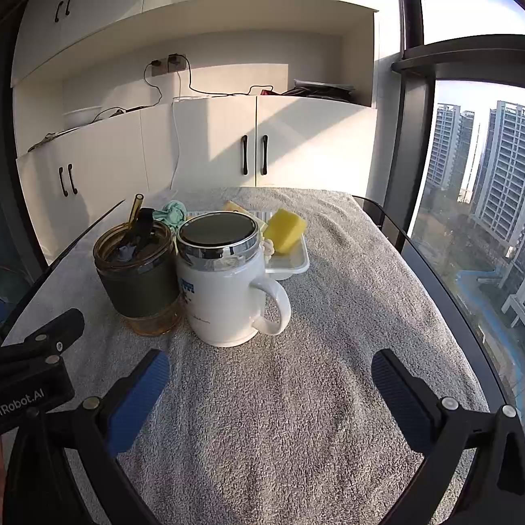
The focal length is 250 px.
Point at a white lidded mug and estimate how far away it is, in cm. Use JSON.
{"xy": [224, 291], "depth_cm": 21.1}
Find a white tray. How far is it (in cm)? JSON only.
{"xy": [289, 261], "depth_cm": 38.5}
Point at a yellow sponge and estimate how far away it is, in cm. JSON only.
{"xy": [287, 228], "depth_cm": 37.5}
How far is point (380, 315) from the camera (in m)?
0.298
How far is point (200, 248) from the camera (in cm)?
19.2
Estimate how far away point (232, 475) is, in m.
0.153
